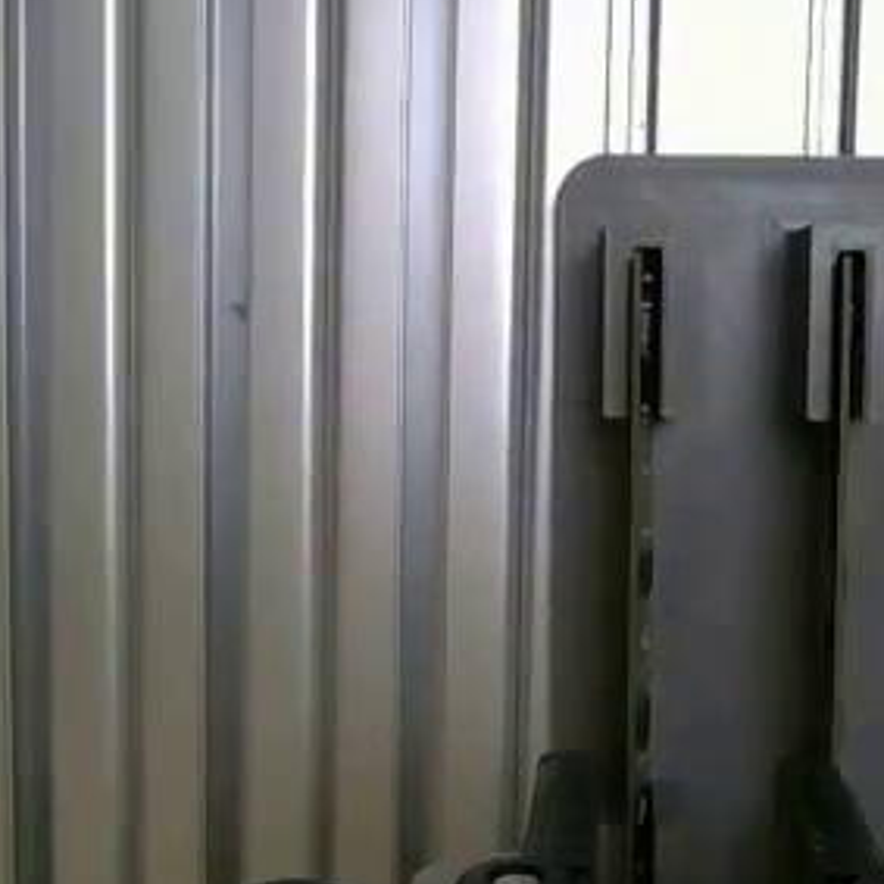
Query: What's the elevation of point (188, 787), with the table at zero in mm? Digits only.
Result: 0
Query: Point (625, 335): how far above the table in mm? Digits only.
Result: 27
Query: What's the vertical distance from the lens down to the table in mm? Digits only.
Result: 247
